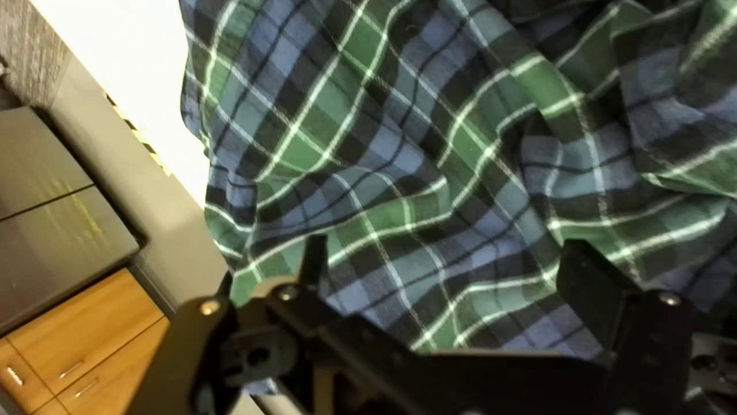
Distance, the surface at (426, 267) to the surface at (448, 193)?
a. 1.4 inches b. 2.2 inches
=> b
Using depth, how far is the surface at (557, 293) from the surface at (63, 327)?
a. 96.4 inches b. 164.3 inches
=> a
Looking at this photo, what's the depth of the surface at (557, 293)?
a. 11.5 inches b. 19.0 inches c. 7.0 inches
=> a
